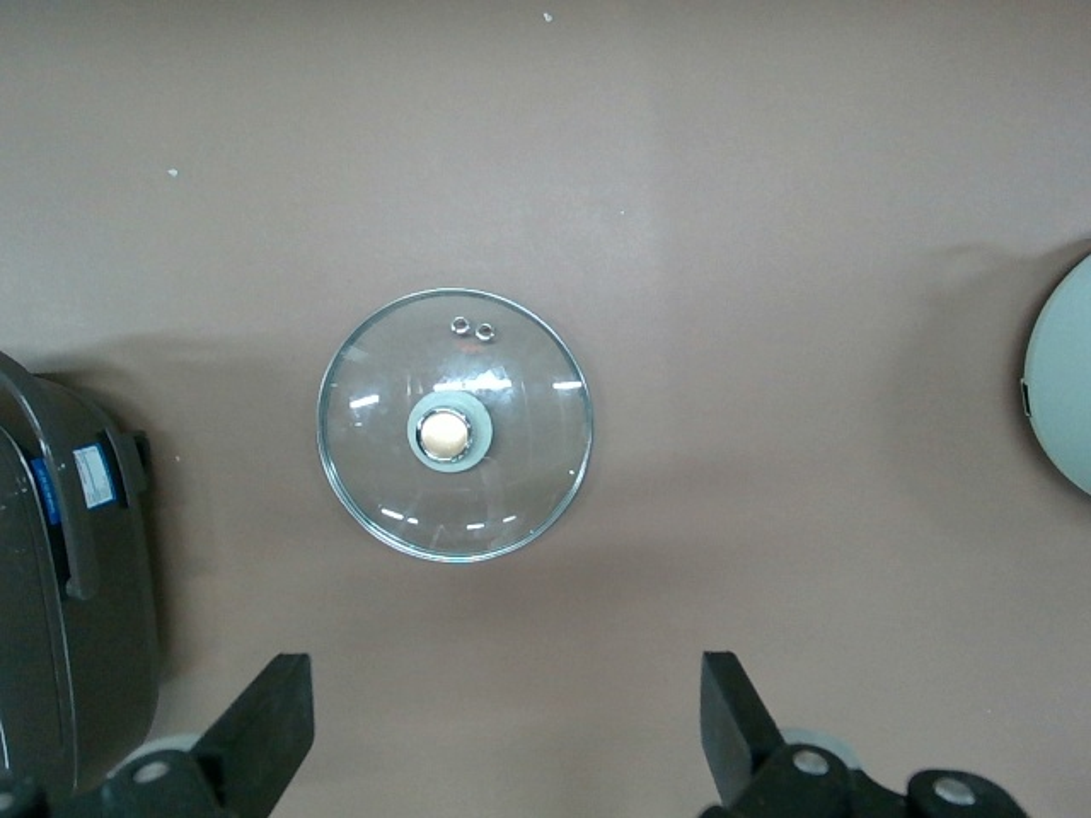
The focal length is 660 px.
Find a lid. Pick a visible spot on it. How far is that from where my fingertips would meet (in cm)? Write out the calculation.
Where the fingertips would meet: at (509, 666), depth ~ 16.4 cm
Lid: at (456, 401), depth ~ 55.5 cm
Ahead = object depth - fingertip depth = 55.5 - 16.4 = 39.1 cm
Right of the fingertips ~ -6.9 cm
Down from the fingertips ~ -7.5 cm
Straight-line distance = sqrt(ahead**2 + right**2 + down**2) = sqrt(39.1**2 + (-6.9)**2 + (-7.5)**2) = 40.4 cm
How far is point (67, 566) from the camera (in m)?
0.455
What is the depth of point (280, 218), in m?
0.559
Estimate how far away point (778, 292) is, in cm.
56.7
